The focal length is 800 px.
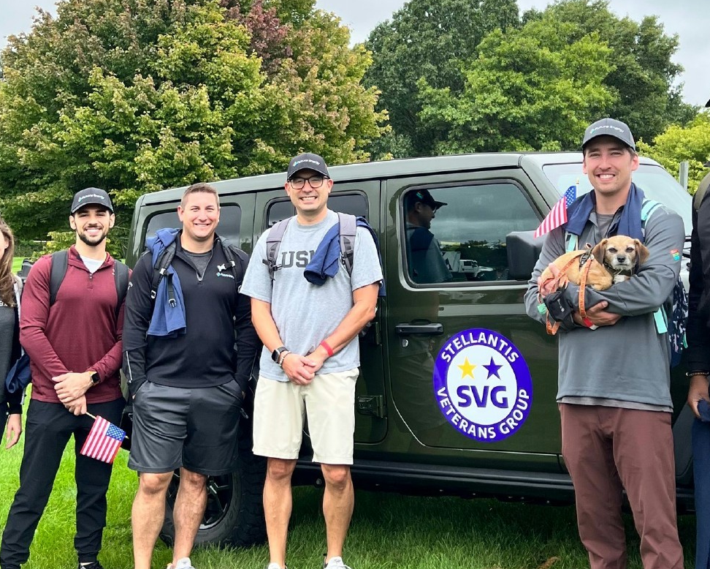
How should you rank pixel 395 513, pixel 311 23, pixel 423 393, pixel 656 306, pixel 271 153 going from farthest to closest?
pixel 311 23 → pixel 271 153 → pixel 395 513 → pixel 423 393 → pixel 656 306

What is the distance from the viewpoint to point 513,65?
114 ft

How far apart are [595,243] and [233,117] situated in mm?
16547

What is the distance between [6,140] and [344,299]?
18063 millimetres

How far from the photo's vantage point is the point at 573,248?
9.86 ft

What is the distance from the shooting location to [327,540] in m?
4.05

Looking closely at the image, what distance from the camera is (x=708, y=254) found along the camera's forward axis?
9.12 feet

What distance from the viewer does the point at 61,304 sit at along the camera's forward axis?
3.92m

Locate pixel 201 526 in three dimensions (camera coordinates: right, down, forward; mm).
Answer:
(-870, 1373, 4509)

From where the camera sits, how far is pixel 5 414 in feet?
12.7

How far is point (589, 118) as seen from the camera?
1368 inches

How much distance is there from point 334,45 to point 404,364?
2174cm

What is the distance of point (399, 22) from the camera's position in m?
39.3

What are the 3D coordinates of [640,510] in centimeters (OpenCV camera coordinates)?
(103, 82, 284)

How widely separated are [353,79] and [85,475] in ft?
68.1

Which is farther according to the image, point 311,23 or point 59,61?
point 311,23

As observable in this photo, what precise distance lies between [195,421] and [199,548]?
94 centimetres

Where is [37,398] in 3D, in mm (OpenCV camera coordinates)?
(-1533, 550, 3876)

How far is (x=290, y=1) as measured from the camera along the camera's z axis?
24.1 meters

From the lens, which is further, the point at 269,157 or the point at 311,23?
the point at 311,23

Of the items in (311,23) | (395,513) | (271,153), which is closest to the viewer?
(395,513)

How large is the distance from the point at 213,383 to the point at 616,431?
194cm

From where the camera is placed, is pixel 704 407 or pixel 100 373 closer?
pixel 704 407
